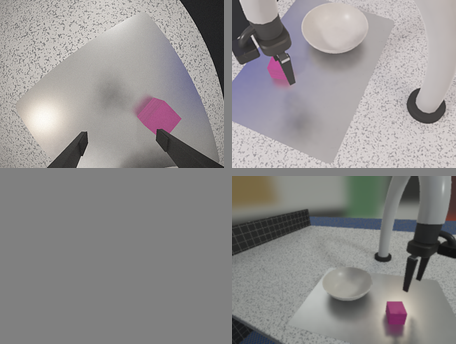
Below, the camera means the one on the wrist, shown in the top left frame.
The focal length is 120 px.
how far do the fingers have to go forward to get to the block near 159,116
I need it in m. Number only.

0.045

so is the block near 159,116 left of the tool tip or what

no

